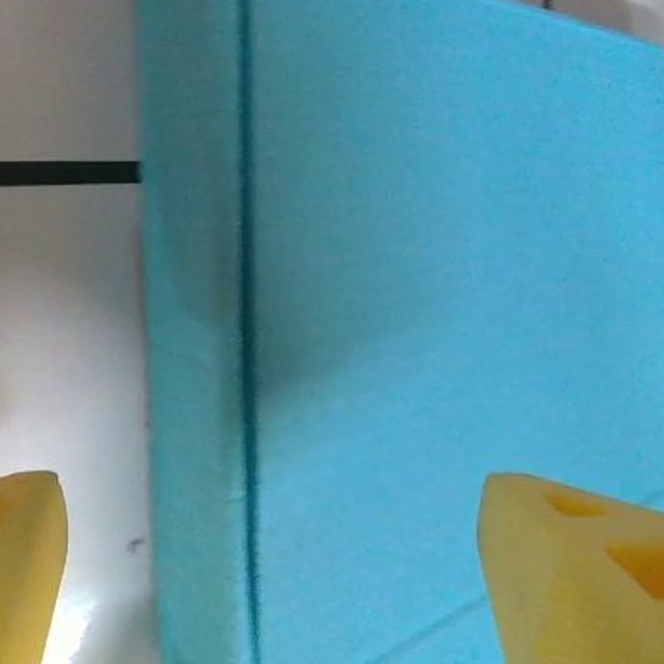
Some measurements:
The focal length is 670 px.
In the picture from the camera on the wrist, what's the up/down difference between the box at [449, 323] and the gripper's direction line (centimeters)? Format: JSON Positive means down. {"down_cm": -0.3}
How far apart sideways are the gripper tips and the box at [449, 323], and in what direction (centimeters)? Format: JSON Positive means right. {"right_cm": 3.5}
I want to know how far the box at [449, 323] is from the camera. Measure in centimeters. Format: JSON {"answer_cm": 13.1}
